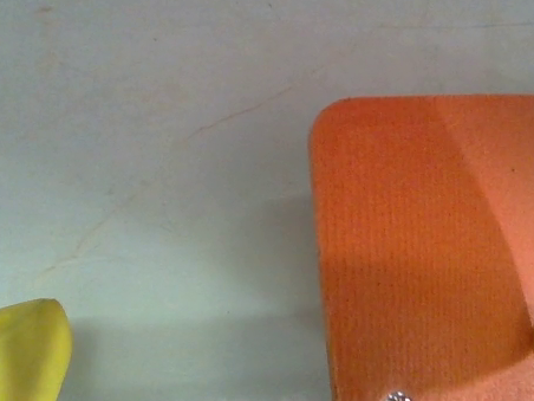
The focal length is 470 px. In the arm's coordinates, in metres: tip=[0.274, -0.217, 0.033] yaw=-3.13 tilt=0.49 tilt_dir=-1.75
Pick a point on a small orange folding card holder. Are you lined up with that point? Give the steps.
Small orange folding card holder: pixel (442, 224)
Going straight down, the gripper lands at: (293, 298)
Gap right in the picture: about 0.033 m
Gap up in the picture: about 0.018 m
Picture right, in the arm's axes = (cos(yaw), sin(yaw)) = (cos(-3.13), sin(-3.13)) = (-1.000, -0.012)
Picture up, in the arm's axes = (-sin(yaw), cos(yaw)) = (0.012, -1.000)
Move = gap right * picture right + gap up * picture up = 0.033 * (-1.000, -0.012) + 0.018 * (0.012, -1.000) = (-0.033, -0.018) m
New position = tip + move = (0.274, -0.217) + (-0.033, -0.018) = (0.241, -0.235) m
Length of the move = sqrt((-0.033)^2 + (-0.018)^2) = 0.038 m
Lined up (within 0.02 m)? 0.038 >= 0.02, so no
